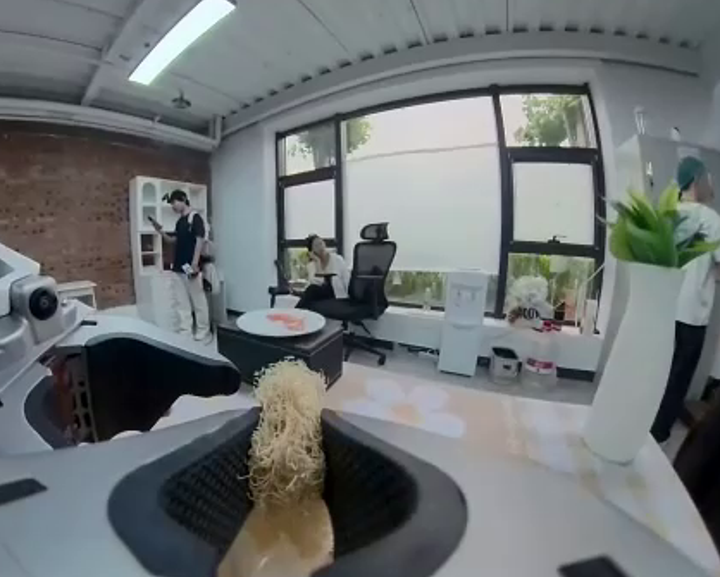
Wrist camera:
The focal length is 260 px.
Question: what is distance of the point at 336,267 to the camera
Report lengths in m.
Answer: 2.518

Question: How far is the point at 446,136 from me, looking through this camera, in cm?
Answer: 237.9

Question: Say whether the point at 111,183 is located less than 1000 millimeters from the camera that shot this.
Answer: No.

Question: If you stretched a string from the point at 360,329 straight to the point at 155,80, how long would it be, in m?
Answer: 3.300

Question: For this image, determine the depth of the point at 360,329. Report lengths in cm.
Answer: 247.3

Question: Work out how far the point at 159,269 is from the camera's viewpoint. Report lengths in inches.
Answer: 97.2

